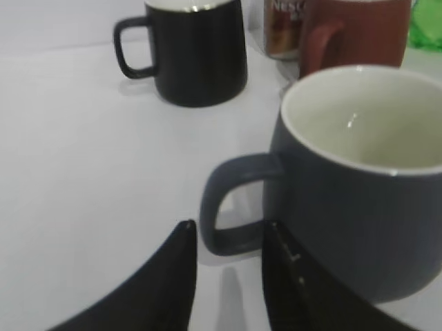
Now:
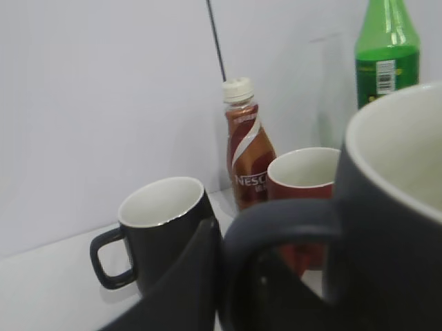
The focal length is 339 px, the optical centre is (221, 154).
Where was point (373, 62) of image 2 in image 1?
out of view
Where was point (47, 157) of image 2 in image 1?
out of view
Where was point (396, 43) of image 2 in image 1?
out of view
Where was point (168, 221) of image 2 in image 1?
[195, 9]
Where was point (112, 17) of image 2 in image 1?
out of view
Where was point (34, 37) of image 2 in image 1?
out of view
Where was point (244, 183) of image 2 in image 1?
[280, 8]
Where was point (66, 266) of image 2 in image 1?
[87, 66]
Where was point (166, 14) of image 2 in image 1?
out of view
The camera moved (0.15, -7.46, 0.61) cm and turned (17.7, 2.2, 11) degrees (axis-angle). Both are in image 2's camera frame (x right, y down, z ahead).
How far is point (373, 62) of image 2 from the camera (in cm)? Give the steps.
Same point in image 1: out of view, so can't triangulate
Depth ≈ 33.6 cm
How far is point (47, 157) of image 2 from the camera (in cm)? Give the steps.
Same point in image 1: out of view, so can't triangulate
Depth ≈ 41.6 cm
